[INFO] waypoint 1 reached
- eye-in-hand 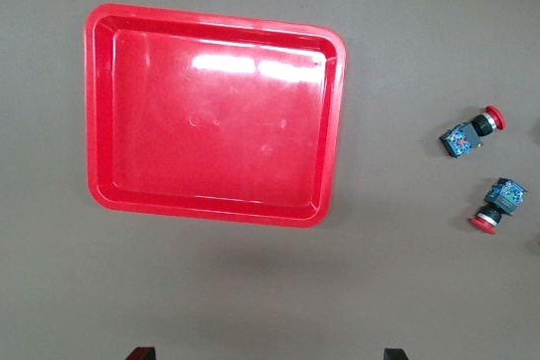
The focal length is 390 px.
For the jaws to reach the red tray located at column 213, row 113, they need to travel 10 centimeters to the left, 16 centimeters up and 38 centimeters forward.
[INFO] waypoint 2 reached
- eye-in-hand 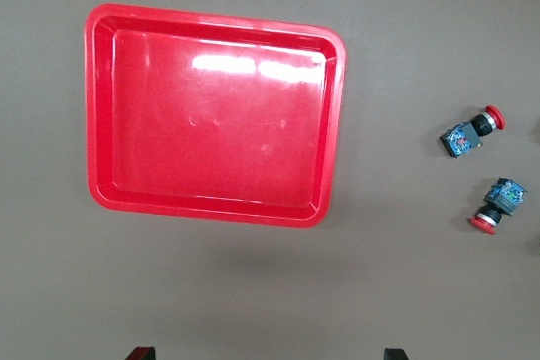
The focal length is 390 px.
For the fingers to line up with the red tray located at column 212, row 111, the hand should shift 10 centimeters to the left.
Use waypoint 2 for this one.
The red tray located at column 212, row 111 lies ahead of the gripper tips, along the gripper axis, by 38 centimeters.
